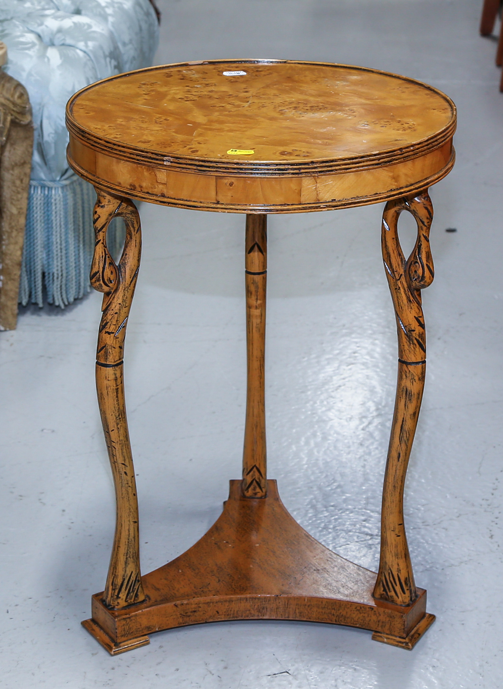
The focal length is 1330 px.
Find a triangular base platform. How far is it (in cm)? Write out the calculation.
Pixel: (258, 581)
Endpoints: (93, 598), (421, 590)
Span in pixels = sqrt((421 - 93)**2 + (598 - 590)**2) = 328 px
Physical span ~ 42.0 cm
Depth = focal length * physical span / span in pixels = 1330 * 42.0 / 328 = 170.3 cm
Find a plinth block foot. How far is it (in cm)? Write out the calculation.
Pixel: (111, 642)
Endpoints: (82, 625), (146, 645)
Span in pixels = sqrt((146 - 82)**2 + (645 - 625)**2) = 67 px
Physical span ~ 8.4 cm
Depth = focal length * physical span / span in pixels = 1330 * 8.4 / 67 = 166.7 cm
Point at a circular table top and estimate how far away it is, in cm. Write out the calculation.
Pixel: (260, 134)
Endpoints: (69, 131), (450, 137)
Span in pixels = sqrt((450 - 69)**2 + (137 - 131)**2) = 381 px
Physical span ~ 41.7 cm
Depth = focal length * physical span / span in pixels = 1330 * 41.7 / 381 = 145.6 cm
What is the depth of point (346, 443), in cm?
209.5
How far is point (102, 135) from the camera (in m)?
1.431
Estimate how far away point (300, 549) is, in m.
1.782
